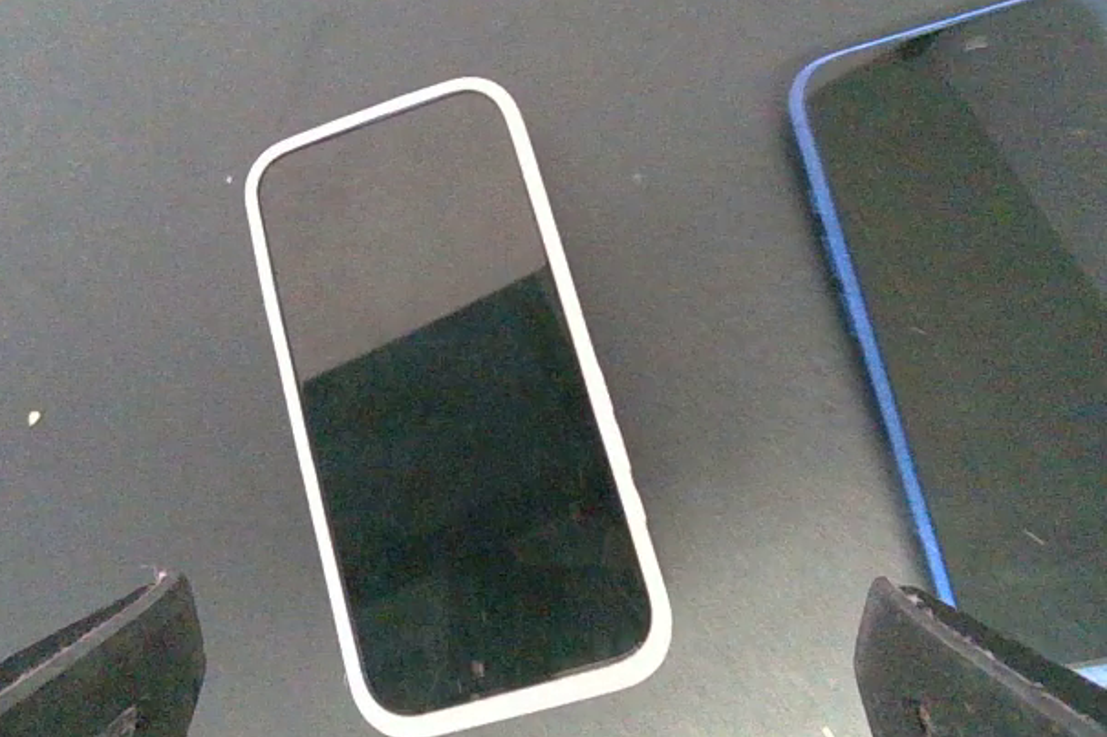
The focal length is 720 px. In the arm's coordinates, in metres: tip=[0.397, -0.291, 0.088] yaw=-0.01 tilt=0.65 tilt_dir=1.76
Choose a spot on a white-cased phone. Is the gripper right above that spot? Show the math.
White-cased phone: at (458, 408)
Spot straight below the gripper: (575, 581)
Gap right in the image ≈ -0.027 m
Gap up in the image ≈ 0.040 m
Image right, in the arm's axes = (cos(yaw), sin(yaw)) = (cos(-0.01), sin(-0.01)) = (1.000, -0.010)
Image up, in the arm's axes = (-sin(yaw), cos(yaw)) = (0.010, 1.000)
Move = gap right × image right + gap up × image up = -0.027 × (1.000, -0.010) + 0.040 × (0.010, 1.000) = (-0.027, 0.040) m
Target = tip + move = (0.397, -0.291) + (-0.027, 0.040) = (0.370, -0.251) m
Length of the move = √((-0.027)² + 0.040²) = 0.048 m
Lined up (within 0.02 m)? 0.048 ≥ 0.02, so no
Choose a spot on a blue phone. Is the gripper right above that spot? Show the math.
Blue phone: at (979, 299)
Spot straight below the gripper: (575, 581)
Gap right in the image ≈ 0.089 m
Gap up in the image ≈ 0.062 m
Image right, in the arm's axes = (cos(yaw), sin(yaw)) = (cos(-0.01), sin(-0.01)) = (1.000, -0.010)
Image up, in the arm's axes = (-sin(yaw), cos(yaw)) = (0.010, 1.000)
Move = gap right × image right + gap up × image up = 0.089 × (1.000, -0.010) + 0.062 × (0.010, 1.000) = (0.090, 0.061) m
Target = tip + move = (0.397, -0.291) + (0.090, 0.061) = (0.487, -0.230) m
Length of the move = √(0.090² + 0.061²) = 0.109 m
Lined up (within 0.02 m)? 0.109 ≥ 0.02, so no
